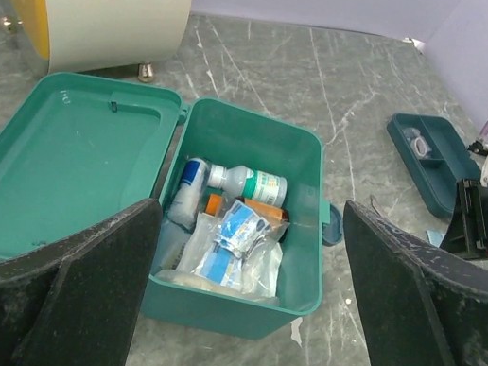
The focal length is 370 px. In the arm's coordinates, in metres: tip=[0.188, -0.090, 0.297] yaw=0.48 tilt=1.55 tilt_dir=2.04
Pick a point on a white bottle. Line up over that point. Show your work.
White bottle: pixel (240, 181)
Spot straight below the gripper: (161, 352)
Gap right in the picture ≈ 0.055 m
Gap up in the picture ≈ 0.192 m
Picture right, in the arm's axes = (cos(yaw), sin(yaw)) = (cos(0.48), sin(0.48)) = (0.887, 0.462)
Picture up, in the arm's axes = (-sin(yaw), cos(yaw)) = (-0.462, 0.887)
Move = gap right · picture right + gap up · picture up = 0.055 · (0.887, 0.462) + 0.192 · (-0.462, 0.887) = (-0.040, 0.196) m
Target = tip + move = (0.188, -0.090) + (-0.040, 0.196) = (0.148, 0.106) m
Length of the move = √((-0.040)² + 0.196²) = 0.200 m
Already lined up (within 0.02 m)? 0.200 ≥ 0.02, so no
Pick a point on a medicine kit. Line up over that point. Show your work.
Medicine kit: pixel (78, 155)
Spot straight below the gripper: (161, 352)
Gap right in the picture ≈ -0.122 m
Gap up in the picture ≈ 0.153 m
Picture right, in the arm's axes = (cos(yaw), sin(yaw)) = (cos(0.48), sin(0.48)) = (0.887, 0.462)
Picture up, in the arm's axes = (-sin(yaw), cos(yaw)) = (-0.462, 0.887)
Move = gap right · picture right + gap up · picture up = -0.122 · (0.887, 0.462) + 0.153 · (-0.462, 0.887) = (-0.179, 0.079) m
Target = tip + move = (0.188, -0.090) + (-0.179, 0.079) = (0.009, -0.011) m
Length of the move = √((-0.179)² + 0.079²) = 0.196 m
Already lined up (within 0.02 m)? 0.196 ≥ 0.02, so no
